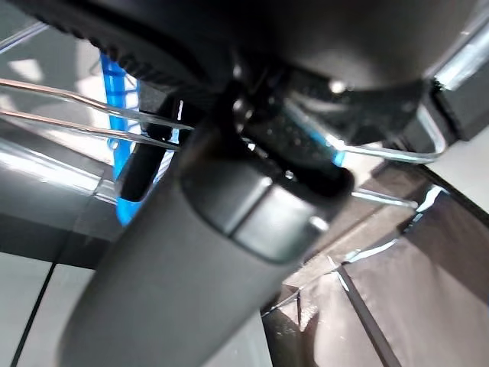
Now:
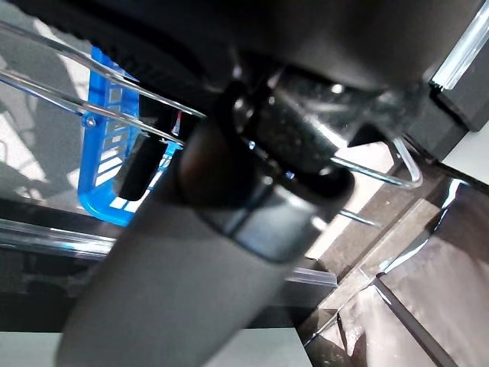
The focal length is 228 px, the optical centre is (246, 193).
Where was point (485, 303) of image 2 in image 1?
[434, 306]
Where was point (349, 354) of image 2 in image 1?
[301, 330]
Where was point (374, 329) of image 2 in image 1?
[328, 310]
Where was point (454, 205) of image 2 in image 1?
[430, 211]
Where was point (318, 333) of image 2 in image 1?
[277, 307]
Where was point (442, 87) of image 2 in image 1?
[444, 87]
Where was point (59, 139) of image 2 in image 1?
[46, 58]
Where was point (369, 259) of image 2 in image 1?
[337, 246]
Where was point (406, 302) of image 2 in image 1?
[362, 291]
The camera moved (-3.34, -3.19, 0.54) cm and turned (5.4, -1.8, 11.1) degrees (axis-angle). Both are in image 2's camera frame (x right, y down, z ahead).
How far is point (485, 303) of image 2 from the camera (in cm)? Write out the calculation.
Same point in image 1: (434, 306)
Lens distortion: too large to triangulate
Depth by eye ≈ 69.5 cm
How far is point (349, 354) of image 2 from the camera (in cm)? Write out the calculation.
Same point in image 1: (301, 330)
Lens distortion: small
With the camera's turn undone = (301, 330) rotated by (-5.4, 1.8, -11.1) degrees = (342, 347)
Disparity in x = 342 - 349 = -7 px, too small to triangulate
Depth by eye ≈ 92.6 cm
